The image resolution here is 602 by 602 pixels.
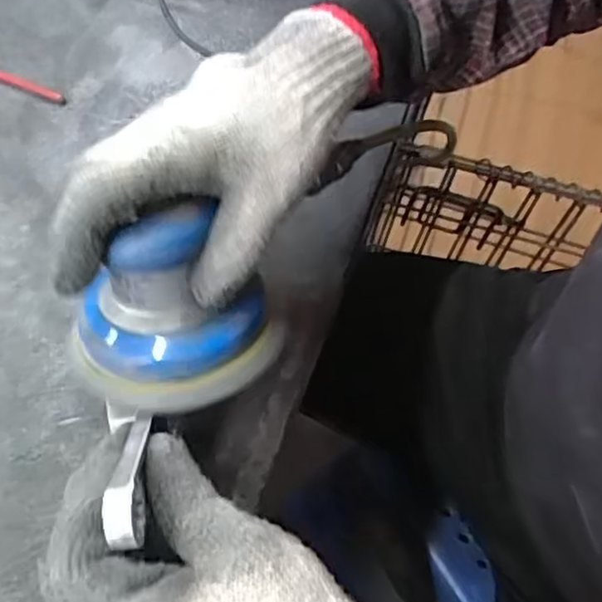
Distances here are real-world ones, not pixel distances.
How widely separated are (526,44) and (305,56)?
131 mm

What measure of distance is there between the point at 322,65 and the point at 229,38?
0.241 meters

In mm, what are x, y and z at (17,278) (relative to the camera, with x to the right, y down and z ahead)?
(-183, -14, 410)

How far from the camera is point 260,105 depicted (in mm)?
294

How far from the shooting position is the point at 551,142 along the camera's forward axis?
1344mm

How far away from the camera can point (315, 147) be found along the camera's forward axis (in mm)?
305

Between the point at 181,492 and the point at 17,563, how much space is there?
0.110m

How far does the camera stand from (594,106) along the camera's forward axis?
4.290ft

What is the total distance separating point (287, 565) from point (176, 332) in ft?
0.354

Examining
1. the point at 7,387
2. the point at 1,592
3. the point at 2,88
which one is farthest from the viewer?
the point at 2,88

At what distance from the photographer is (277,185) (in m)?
0.298

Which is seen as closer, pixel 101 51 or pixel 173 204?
pixel 173 204

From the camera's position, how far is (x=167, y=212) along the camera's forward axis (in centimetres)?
29.8

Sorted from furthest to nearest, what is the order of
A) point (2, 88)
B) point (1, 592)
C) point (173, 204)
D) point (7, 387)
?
point (2, 88)
point (7, 387)
point (1, 592)
point (173, 204)

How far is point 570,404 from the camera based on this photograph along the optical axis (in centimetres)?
35.9

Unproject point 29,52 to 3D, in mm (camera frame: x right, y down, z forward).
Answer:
(-222, -202, 490)

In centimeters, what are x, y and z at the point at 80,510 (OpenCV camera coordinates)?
(-9.0, 8.2, 27.6)

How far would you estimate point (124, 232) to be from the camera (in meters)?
0.293

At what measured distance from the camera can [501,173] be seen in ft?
2.750

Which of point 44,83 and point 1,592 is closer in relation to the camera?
point 1,592

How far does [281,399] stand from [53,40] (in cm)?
34.4

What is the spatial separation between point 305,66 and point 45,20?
32.5 cm
